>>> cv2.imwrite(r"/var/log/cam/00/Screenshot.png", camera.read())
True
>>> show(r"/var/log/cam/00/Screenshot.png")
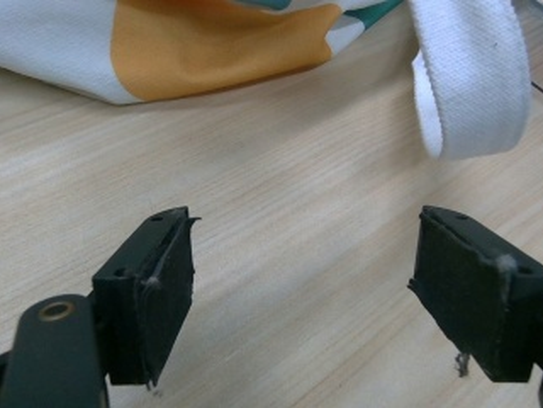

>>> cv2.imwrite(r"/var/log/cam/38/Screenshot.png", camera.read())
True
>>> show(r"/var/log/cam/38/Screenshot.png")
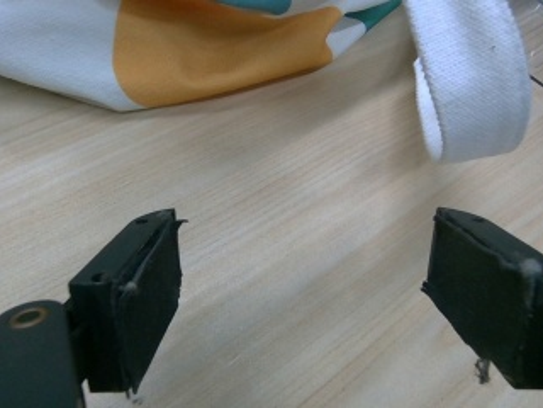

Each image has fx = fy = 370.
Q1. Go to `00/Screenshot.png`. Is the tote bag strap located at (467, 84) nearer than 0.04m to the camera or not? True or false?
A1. false

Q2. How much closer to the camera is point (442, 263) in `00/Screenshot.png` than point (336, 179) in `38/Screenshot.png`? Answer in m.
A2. 0.077m

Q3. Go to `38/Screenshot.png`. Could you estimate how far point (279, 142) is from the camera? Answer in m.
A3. 0.165m

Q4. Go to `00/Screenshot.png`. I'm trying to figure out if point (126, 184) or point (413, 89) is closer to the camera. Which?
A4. point (126, 184)

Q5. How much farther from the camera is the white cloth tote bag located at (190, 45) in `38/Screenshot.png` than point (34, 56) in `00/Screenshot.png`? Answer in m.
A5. 0.024m

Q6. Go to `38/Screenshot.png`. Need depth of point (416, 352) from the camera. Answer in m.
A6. 0.124m

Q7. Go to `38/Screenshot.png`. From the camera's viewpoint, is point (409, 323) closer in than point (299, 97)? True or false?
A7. true

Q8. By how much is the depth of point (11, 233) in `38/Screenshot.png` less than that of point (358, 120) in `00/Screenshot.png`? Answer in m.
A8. 0.049m

